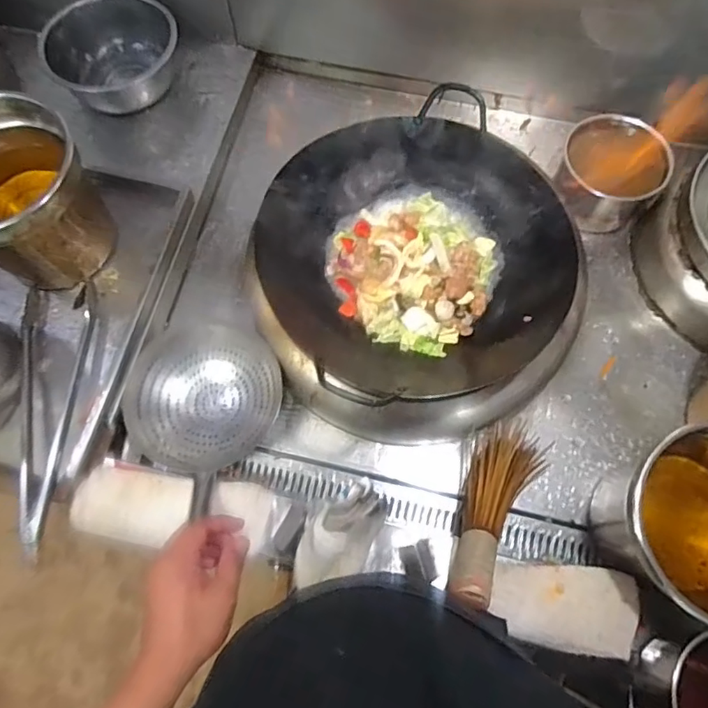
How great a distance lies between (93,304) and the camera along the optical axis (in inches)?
34.97

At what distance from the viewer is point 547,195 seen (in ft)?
2.60

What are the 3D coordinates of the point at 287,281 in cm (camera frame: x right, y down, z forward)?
(-9.3, -10.1, 76.6)

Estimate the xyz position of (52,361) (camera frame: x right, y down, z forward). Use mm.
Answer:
(-466, 11, 845)

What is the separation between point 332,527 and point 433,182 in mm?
548

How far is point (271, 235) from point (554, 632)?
0.64 meters

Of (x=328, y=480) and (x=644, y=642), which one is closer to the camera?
(x=644, y=642)

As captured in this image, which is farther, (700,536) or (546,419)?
(546,419)

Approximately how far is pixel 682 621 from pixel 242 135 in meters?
1.05

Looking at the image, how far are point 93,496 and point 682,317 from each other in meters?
0.96

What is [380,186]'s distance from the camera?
87.6cm

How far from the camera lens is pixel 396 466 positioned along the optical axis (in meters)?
0.88

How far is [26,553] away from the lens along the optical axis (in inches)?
56.56

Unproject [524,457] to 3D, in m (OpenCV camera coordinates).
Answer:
(0.250, 0.152, 0.803)

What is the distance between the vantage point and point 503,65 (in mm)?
1030

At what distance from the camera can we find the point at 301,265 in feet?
2.55

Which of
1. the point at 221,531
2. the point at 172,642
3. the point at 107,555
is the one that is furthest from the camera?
the point at 107,555

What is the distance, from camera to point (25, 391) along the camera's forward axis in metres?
0.82

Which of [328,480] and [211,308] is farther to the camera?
[211,308]

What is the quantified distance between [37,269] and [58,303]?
0.249 feet

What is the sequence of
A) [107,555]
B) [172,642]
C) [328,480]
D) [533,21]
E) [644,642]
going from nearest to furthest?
1. [172,642]
2. [644,642]
3. [328,480]
4. [533,21]
5. [107,555]

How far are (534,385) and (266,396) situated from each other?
0.42m

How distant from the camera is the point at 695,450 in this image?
775 mm
